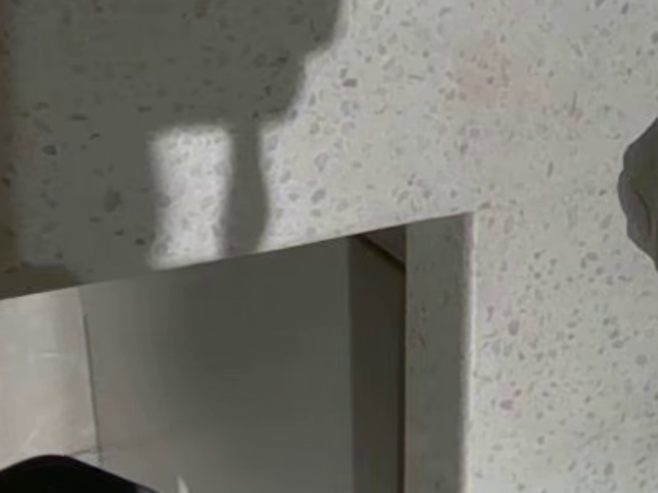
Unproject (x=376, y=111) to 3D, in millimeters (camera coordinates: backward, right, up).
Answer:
(-297, 12, 38)

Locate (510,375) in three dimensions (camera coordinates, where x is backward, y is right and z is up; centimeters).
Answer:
(-34.8, 5.5, -4.0)

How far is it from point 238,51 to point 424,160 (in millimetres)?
66

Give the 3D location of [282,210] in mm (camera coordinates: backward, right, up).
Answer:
(-296, -14, 10)

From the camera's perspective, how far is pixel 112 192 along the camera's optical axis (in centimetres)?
27.4

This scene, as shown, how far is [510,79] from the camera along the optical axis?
0.312 metres

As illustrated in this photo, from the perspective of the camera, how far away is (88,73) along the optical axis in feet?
0.857

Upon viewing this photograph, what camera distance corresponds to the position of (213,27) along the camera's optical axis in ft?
0.887

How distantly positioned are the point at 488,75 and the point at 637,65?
0.051 metres

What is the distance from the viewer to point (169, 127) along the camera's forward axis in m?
0.275

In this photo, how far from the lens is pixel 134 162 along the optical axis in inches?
10.79

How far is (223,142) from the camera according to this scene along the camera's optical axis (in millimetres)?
282

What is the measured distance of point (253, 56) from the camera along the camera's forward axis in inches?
10.94

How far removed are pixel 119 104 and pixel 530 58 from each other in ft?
0.395

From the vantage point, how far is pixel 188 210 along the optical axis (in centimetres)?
28.5
